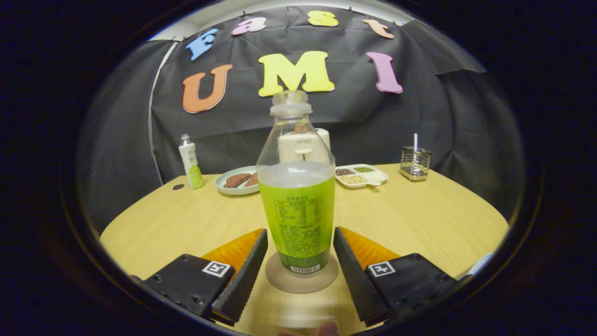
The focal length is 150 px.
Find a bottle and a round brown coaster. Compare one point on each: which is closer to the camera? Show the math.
Bottle: pixel (295, 161), depth: about 9.7 cm
Round brown coaster: pixel (278, 280), depth: about 12.1 cm
Depths: 9.7 < 12.1
Answer: bottle
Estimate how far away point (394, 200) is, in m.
0.298
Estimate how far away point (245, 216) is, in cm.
27.6
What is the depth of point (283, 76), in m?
0.515
